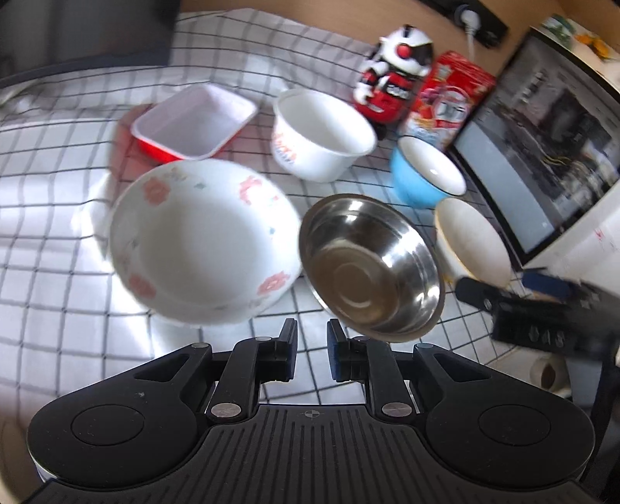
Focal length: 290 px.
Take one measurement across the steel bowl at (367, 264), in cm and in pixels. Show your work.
Physical size ≈ 17.1 cm
Edge pixels: (305, 213), (436, 322)
Size in the image = √((436 - 305)² + (322 - 213)²) = 170 px
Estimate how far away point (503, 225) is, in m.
0.507
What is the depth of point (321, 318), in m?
0.291
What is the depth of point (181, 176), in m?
0.287
